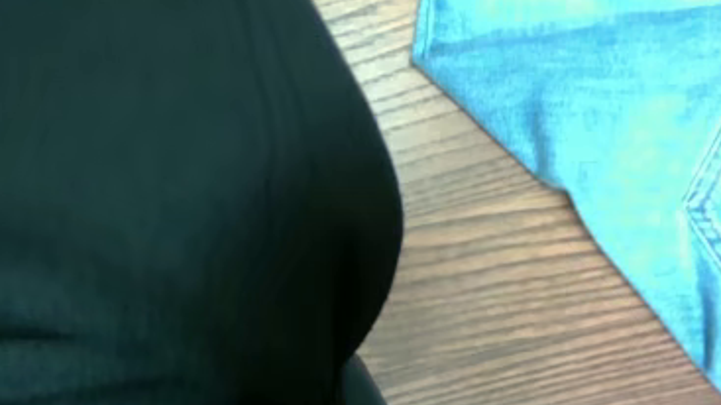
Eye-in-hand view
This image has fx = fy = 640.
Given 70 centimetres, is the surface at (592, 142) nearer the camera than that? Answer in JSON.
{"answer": true}
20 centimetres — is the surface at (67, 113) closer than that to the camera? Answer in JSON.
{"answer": false}
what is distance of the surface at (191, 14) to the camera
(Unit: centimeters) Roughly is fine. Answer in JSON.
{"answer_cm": 33}
